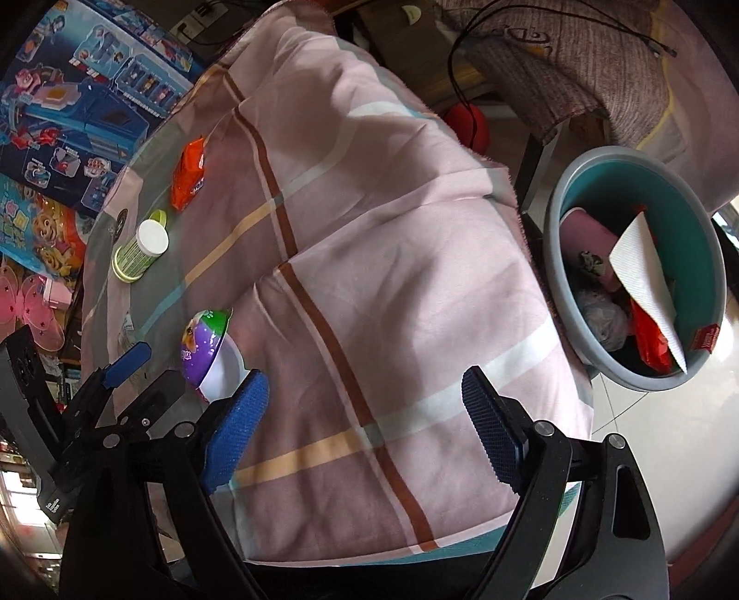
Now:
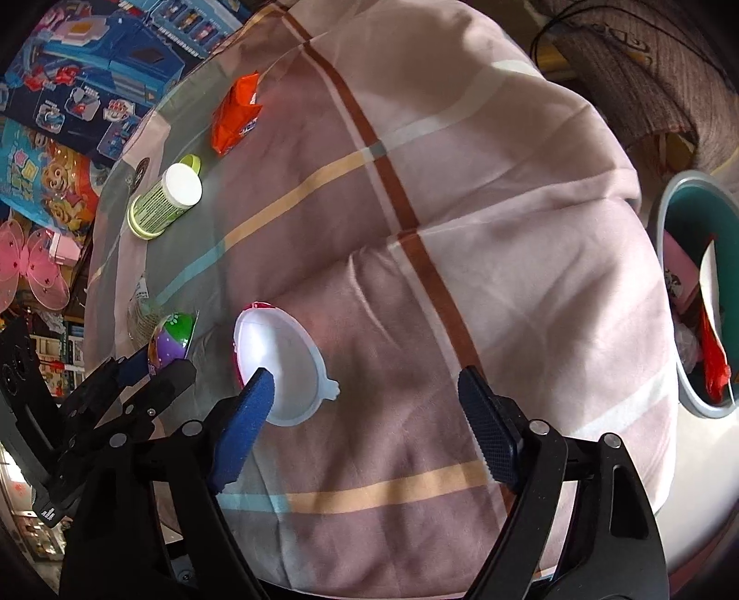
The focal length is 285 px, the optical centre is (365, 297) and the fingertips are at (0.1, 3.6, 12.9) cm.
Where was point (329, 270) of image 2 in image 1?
[244, 295]
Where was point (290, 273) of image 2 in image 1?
[226, 300]
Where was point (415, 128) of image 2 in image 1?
[304, 178]
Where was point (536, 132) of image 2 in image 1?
[380, 163]
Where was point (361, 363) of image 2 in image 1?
[269, 360]
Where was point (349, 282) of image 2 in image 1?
[256, 301]
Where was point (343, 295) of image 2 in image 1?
[253, 311]
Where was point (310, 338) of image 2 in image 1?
[236, 347]
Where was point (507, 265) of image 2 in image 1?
[345, 275]
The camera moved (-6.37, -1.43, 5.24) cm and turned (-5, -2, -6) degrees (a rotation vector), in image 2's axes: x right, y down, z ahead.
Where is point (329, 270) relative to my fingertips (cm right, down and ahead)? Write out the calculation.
In image 1: (244, 295)
Lens distortion: too large to triangulate
Estimated depth ~ 15.3 cm
Right of the camera = (x - centre x) * depth / focal length = (329 - 365) * 15.3 / 285 = -1.9 cm
Down from the camera = (y - centre y) * depth / focal length = (270 - 297) * 15.3 / 285 = -1.4 cm
From the fingertips = (right, down, depth) - fingertips = (-1.9, -1.4, 15.3) - (0.1, 3.6, 12.9) = (-2.0, -5.0, 2.4) cm
Would closing now pinch that exact spot? no
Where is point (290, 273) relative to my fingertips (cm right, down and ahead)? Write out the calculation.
In image 1: (226, 300)
Lens distortion: too large to triangulate
Estimated depth ~ 17.6 cm
Right of the camera ~ -4.8 cm
Down from the camera ~ -1.5 cm
From the fingertips = (right, down, depth) - fingertips = (-4.8, -1.5, 17.6) - (0.1, 3.6, 12.9) = (-4.9, -5.1, 4.7) cm
Would closing now pinch that exact spot? no
